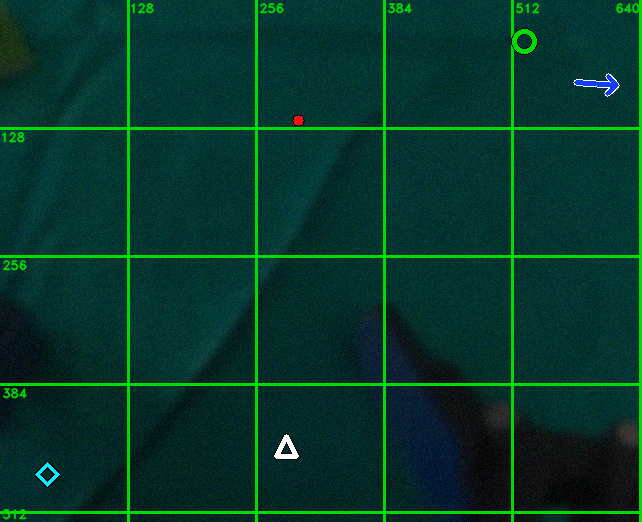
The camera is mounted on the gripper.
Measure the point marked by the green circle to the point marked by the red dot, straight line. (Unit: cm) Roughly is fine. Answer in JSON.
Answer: {"answer_cm": 14}
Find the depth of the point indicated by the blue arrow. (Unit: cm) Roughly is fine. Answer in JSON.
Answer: {"answer_cm": 22}
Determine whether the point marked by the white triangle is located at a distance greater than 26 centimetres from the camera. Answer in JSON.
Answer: {"answer": false}
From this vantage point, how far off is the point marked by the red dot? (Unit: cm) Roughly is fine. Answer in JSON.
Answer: {"answer_cm": 16}
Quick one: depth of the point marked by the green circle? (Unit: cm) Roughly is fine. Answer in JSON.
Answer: {"answer_cm": 21}
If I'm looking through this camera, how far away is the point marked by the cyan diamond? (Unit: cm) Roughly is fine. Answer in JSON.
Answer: {"answer_cm": 9}
